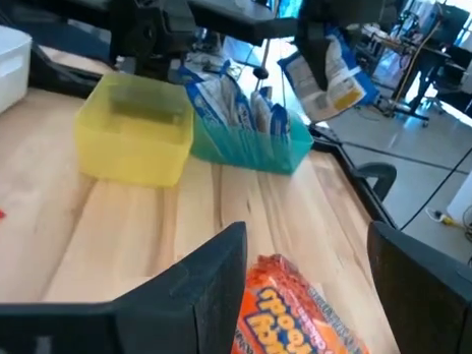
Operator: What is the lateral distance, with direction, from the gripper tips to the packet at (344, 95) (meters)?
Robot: Probably 0.069 m to the right.
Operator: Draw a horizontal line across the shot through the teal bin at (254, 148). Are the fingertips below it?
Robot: Yes.
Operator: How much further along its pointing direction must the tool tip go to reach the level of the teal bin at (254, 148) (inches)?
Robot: About 14.7 in, forward only.
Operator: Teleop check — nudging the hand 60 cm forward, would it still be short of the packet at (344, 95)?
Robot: no
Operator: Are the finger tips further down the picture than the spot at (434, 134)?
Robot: Yes.
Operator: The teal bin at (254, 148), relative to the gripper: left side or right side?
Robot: Left, as far as I can tell.
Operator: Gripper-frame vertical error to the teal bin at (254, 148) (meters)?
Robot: Move 0.075 m down.
